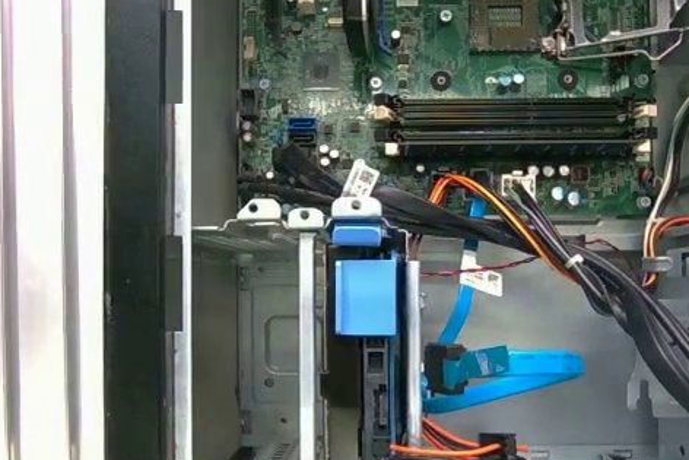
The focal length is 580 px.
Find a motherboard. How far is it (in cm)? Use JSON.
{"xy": [400, 54], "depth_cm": 34.8}
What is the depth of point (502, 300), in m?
0.36
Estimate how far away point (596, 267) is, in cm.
28.9
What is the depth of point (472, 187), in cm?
30.6
